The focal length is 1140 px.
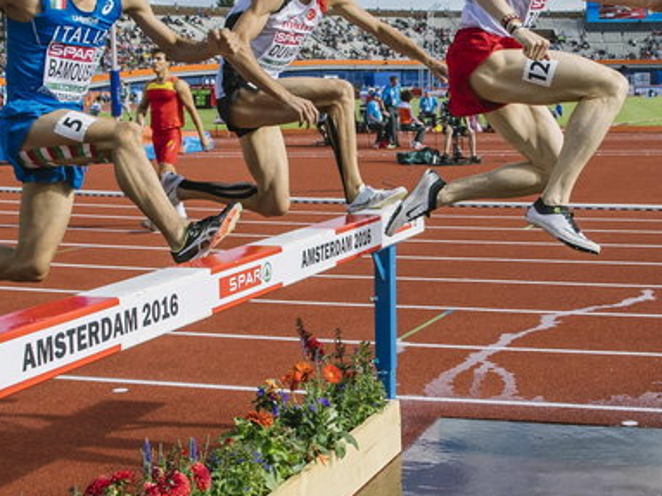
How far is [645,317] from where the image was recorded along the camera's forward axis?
8.95 m

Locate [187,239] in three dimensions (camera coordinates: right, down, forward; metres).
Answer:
(-0.57, -0.03, 4.54)

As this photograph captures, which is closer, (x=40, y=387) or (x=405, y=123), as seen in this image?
(x=40, y=387)

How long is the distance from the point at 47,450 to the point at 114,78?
69.6ft

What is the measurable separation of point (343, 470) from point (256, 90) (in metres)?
1.83

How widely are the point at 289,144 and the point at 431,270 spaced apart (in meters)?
20.2

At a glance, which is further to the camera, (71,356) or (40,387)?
(40,387)

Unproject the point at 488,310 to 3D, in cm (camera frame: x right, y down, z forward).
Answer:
(126, 50, 931)

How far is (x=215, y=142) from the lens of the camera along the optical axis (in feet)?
106

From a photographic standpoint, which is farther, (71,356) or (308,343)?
(308,343)

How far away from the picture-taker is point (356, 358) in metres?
5.79

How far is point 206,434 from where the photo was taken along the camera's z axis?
6.04 m

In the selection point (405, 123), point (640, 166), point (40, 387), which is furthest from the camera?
point (405, 123)

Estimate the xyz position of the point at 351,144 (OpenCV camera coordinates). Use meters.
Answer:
(0.10, -0.51, 5.66)

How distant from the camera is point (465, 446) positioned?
6.01 m

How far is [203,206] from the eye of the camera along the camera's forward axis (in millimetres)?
17034

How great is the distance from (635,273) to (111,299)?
8.17 m

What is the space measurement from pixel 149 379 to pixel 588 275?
5160mm

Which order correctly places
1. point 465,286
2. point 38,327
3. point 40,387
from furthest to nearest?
point 465,286 > point 40,387 > point 38,327

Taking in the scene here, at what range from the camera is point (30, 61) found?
15.0 ft

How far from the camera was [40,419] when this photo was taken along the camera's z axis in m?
6.28

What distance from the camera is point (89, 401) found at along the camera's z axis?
6.66 meters

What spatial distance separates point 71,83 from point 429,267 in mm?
7215
